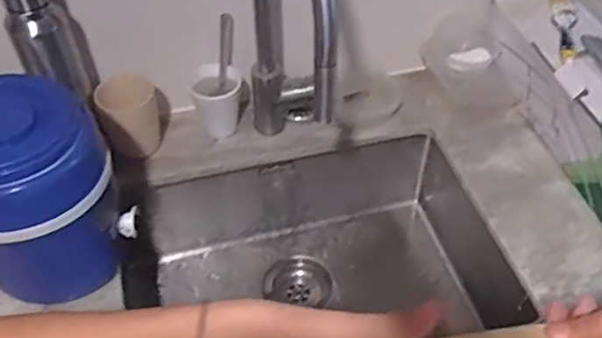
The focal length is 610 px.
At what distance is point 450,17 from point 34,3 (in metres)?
0.61

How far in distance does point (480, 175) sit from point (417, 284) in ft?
0.76

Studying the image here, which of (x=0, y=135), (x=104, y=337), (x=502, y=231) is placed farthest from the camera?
(x=502, y=231)

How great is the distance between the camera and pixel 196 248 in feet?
3.45

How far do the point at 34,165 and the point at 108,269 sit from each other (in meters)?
0.20

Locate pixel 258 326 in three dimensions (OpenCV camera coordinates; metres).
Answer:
(-0.027, 0.103, 0.395)

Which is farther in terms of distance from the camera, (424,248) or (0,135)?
(424,248)

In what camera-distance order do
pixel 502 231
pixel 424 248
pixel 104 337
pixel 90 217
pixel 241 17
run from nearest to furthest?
1. pixel 104 337
2. pixel 90 217
3. pixel 502 231
4. pixel 241 17
5. pixel 424 248

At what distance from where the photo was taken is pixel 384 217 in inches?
43.61

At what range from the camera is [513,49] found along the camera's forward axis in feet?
3.07

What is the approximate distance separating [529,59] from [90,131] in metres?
0.61

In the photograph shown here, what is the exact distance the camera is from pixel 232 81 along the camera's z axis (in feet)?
2.96

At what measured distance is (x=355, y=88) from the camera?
37.55 inches

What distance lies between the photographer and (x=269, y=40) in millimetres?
847

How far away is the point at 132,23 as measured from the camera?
2.919 feet

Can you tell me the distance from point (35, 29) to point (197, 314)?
49.9 cm

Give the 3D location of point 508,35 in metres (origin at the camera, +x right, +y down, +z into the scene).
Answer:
(0.319, -0.204, 0.927)

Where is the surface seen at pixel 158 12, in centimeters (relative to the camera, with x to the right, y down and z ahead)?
(-19.7, -21.7, 88.1)

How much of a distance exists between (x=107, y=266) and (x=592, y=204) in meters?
0.66

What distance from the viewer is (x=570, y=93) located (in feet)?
2.63

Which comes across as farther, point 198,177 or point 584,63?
point 198,177

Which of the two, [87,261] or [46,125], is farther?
[87,261]

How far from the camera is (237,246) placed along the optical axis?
3.497 feet
